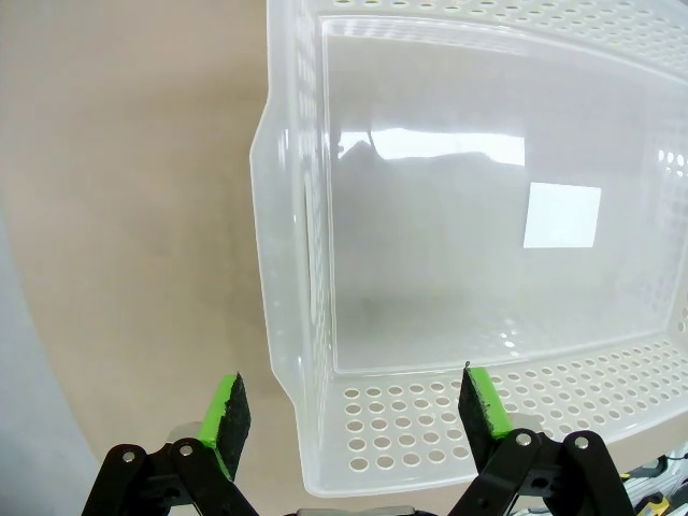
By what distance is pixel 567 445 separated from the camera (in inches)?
3.30

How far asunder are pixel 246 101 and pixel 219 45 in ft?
0.100

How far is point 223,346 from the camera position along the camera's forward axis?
0.669 ft

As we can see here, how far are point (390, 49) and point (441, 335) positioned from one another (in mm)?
150

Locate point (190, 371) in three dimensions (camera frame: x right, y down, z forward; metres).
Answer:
(-0.089, 0.063, 0.209)

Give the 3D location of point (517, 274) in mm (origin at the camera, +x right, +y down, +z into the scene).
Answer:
(96, 6, 200)

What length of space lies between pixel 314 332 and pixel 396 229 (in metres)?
0.072

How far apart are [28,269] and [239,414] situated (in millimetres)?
172

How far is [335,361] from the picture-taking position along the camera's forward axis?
0.693 feet

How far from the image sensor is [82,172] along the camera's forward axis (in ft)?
0.543

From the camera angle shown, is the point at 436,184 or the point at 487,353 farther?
the point at 487,353

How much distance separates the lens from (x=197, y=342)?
202 millimetres

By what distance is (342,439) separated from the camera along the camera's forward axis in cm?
17.4

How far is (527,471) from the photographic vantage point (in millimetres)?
81

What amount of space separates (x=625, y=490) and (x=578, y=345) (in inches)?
7.06

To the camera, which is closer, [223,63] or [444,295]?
[223,63]

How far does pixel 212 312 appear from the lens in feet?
0.644

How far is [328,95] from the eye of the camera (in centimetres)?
16.3

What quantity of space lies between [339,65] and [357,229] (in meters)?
0.078

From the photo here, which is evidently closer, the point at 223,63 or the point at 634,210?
the point at 223,63

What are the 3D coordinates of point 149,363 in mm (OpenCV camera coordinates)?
(-114, 59, 206)
